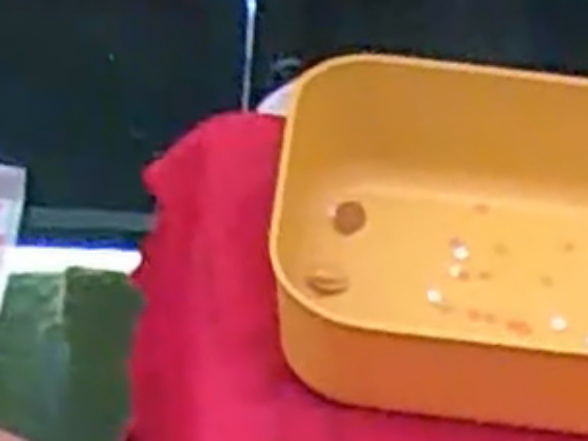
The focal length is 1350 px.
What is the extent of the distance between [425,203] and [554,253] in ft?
0.19

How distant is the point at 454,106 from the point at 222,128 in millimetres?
106

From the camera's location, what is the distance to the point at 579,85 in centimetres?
52.9

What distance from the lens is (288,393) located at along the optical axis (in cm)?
48.1

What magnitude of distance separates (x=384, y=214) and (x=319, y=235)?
0.03 m

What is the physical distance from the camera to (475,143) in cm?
54.7

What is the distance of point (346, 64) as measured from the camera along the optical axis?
1.732 ft

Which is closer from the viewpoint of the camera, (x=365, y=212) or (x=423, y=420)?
(x=423, y=420)

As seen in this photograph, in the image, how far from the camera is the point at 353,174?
558mm

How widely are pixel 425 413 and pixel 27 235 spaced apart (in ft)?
4.09

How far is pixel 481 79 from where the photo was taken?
1.742ft

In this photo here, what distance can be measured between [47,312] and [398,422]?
3.932 feet

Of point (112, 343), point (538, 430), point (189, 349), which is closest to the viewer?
point (538, 430)

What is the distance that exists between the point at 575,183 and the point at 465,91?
62 mm

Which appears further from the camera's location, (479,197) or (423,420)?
(479,197)

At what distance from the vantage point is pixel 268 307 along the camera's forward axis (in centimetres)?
49.8

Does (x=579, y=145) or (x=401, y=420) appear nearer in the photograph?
(x=401, y=420)

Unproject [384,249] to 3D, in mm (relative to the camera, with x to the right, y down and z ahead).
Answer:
(36, 11, 535)

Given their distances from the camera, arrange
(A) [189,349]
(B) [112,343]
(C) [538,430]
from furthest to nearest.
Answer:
(B) [112,343] → (A) [189,349] → (C) [538,430]

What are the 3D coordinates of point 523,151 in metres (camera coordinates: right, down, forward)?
(0.093, -0.028, 0.546)

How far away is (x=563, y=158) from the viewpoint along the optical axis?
0.55 m

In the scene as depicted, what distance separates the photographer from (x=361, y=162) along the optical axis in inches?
21.90

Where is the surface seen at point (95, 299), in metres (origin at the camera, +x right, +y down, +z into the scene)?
(-0.245, 0.098, 1.664)
